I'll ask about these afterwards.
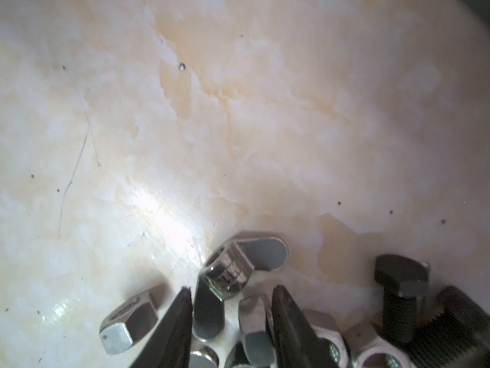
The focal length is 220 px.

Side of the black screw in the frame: right.
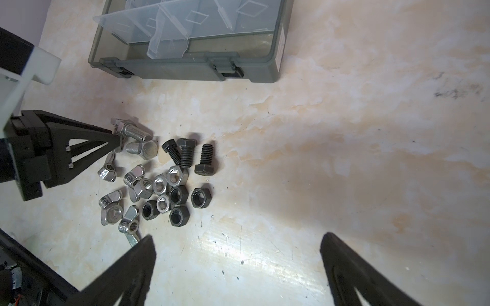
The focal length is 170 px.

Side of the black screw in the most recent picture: left.
